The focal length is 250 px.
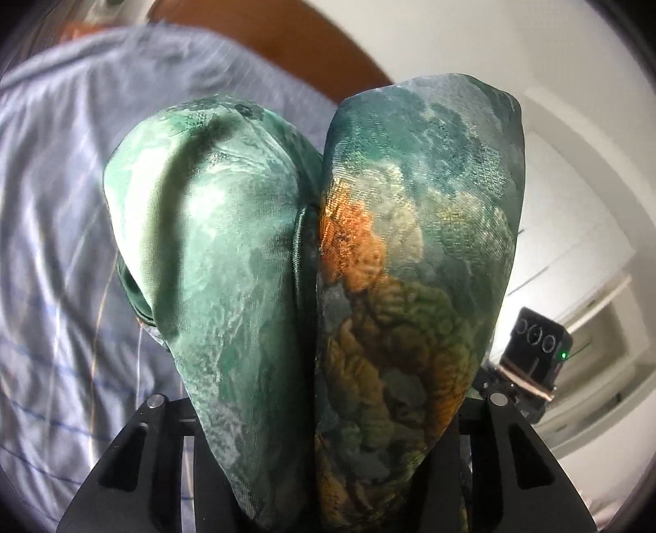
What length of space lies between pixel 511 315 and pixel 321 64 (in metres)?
2.547

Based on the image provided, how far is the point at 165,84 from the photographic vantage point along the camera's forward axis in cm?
41.3

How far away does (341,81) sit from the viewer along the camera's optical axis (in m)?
1.290

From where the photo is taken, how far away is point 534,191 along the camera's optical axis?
163.8 cm

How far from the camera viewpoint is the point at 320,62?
1.146 meters

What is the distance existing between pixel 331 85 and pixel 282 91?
463 millimetres

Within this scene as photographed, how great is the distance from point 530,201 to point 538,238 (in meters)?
0.362

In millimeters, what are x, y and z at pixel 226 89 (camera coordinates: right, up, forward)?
(-352, 643, 683)

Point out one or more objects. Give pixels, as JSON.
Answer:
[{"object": "bed", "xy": [53, 204]}, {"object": "large green garment", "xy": [230, 229]}]

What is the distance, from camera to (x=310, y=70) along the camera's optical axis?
3.830 ft

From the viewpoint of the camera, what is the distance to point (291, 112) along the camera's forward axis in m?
1.030

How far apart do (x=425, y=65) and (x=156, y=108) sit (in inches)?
72.29

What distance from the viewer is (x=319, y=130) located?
118.6 cm

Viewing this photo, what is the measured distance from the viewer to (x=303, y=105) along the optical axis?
112.5 cm

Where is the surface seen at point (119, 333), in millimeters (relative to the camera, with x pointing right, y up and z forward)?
(-195, -61, 174)
